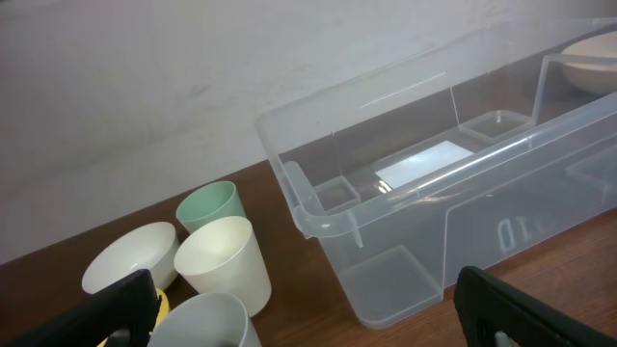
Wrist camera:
tcp to the cream bowl at pixel 145,250 along the approach axis, how far
=> 27.7 centimeters
So is the cream bowl at pixel 145,250 left of the fingers, or right of them?
=> Left
how much further does the gripper need to advance to be level with the container at pixel 388,196
=> 9.0 centimeters
pointing line of jaws within 3 centimeters of the container at pixel 388,196
=> No
